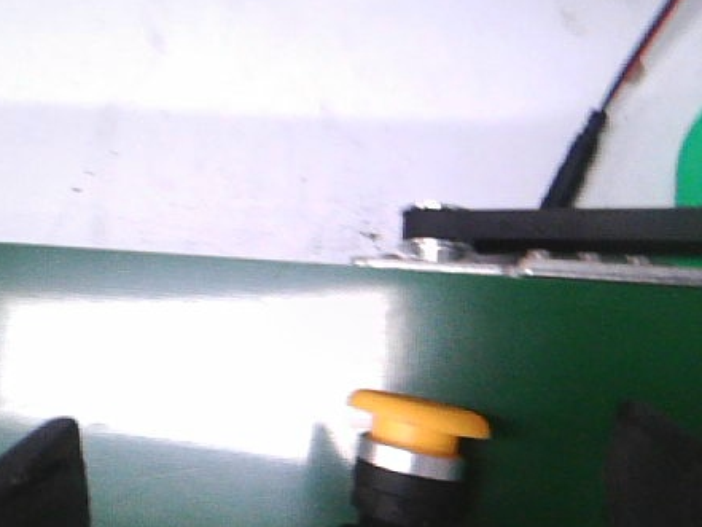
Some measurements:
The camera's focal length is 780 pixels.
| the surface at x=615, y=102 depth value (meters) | 0.308 |
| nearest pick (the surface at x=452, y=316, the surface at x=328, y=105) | surface at x=452, y=316 |
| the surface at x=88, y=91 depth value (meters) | 0.333 |
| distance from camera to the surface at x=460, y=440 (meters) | 0.223 |
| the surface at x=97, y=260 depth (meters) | 0.244 |
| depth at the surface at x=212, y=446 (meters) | 0.230 |
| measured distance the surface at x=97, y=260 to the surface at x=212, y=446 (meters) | 0.068 |
